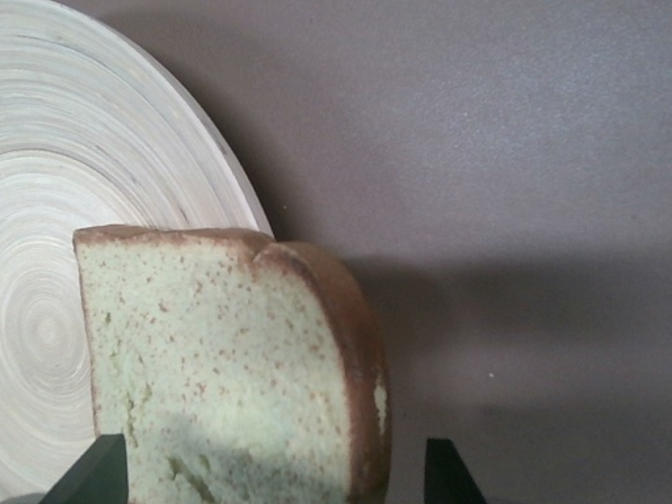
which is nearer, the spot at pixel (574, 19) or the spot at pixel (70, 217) spot at pixel (574, 19)
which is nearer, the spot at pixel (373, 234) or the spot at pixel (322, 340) spot at pixel (322, 340)
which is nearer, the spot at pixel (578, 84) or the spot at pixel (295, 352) spot at pixel (295, 352)
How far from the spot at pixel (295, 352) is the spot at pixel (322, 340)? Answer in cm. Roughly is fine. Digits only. 1
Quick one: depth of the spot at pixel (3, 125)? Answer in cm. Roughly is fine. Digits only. 22
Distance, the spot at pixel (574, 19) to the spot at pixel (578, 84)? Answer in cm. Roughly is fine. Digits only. 2
